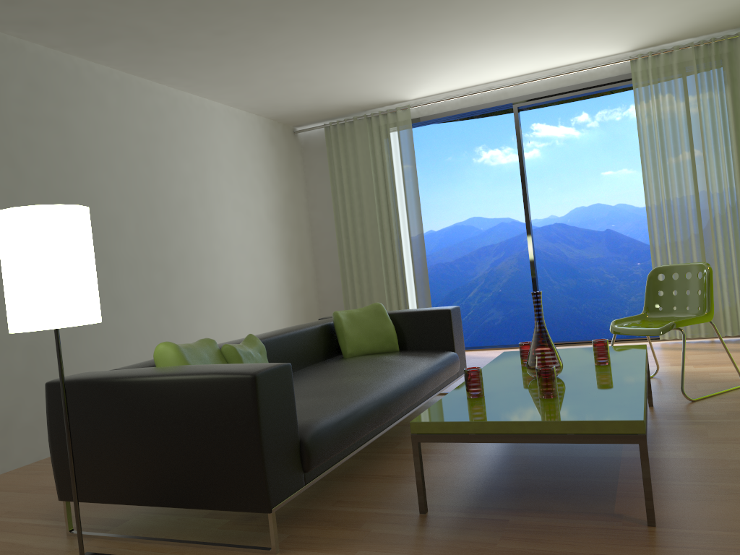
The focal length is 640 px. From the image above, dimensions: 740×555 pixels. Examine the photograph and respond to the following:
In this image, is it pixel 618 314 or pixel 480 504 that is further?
pixel 618 314

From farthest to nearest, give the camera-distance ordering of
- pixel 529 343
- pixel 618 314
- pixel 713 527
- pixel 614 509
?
pixel 618 314 > pixel 529 343 > pixel 614 509 > pixel 713 527

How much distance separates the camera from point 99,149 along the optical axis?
15.0 feet

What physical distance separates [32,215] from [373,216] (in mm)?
4970

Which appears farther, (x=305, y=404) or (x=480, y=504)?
(x=305, y=404)

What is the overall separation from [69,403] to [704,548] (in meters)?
2.26

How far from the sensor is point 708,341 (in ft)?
18.3

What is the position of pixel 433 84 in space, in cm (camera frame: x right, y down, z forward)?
(60, -184, 610)

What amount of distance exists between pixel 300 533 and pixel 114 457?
758 mm

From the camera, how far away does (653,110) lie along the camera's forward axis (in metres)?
5.73

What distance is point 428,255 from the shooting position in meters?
12.5

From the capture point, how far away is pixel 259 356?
327 cm

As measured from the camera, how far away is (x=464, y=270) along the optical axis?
12.6m

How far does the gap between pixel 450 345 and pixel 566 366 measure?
1187 mm

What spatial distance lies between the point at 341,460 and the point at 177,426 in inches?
28.2

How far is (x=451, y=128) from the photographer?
12.5 m

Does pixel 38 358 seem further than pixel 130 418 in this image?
Yes

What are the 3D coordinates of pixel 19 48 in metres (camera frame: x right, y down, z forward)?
(-2.22, -1.45, 4.06)

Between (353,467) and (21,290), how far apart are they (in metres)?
1.70

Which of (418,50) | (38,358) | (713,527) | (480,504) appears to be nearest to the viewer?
(713,527)

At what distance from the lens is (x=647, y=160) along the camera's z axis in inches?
227

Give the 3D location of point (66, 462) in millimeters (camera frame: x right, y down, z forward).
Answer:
(-1194, 728, 2519)

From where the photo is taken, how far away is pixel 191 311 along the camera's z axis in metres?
5.31
